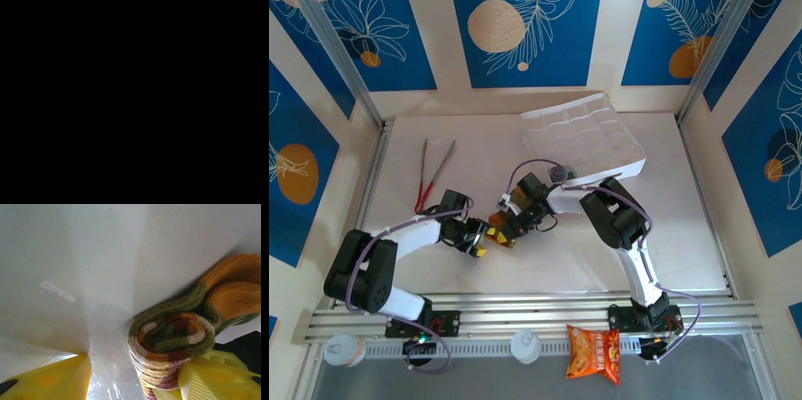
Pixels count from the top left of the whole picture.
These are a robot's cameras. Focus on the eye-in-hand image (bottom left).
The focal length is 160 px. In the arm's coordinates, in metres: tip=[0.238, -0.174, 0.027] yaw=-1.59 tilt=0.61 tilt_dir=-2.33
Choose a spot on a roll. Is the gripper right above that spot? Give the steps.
Roll: pixel (171, 343)
Spot straight below the gripper: (133, 361)
Error right in the picture ≈ 0.014 m
Error up in the picture ≈ 0.027 m
Picture right, in the arm's axes = (cos(yaw), sin(yaw)) = (cos(-1.59), sin(-1.59)) = (-0.019, -1.000)
Picture up, in the arm's axes = (-sin(yaw), cos(yaw)) = (1.000, -0.019)
Move = error right × picture right + error up × picture up = 0.014 × (-0.019, -1.000) + 0.027 × (1.000, -0.019) = (0.027, -0.015) m
Target = tip + move = (0.238, -0.174) + (0.027, -0.015) = (0.265, -0.189) m
Distance to move = √(0.027² + (-0.015)²) = 0.031 m
Lined up (within 0.02 m)? 0.031 ≥ 0.02, so no
